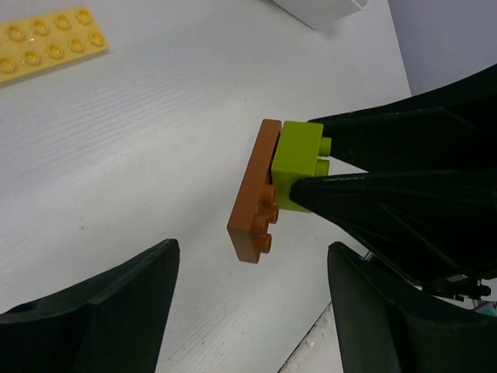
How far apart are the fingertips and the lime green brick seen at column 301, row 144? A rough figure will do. 2 inches.
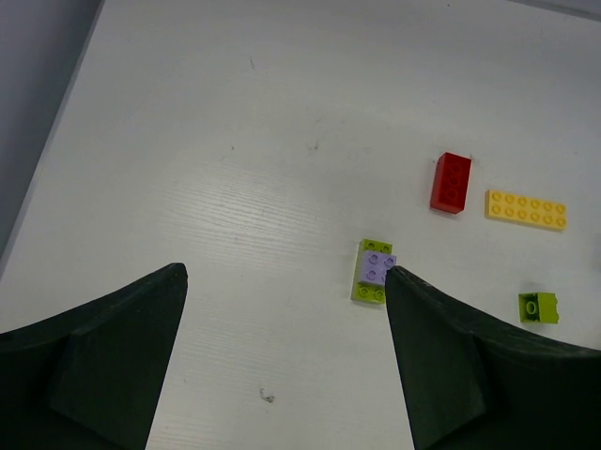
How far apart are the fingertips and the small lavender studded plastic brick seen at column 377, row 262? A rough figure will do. 9 inches.
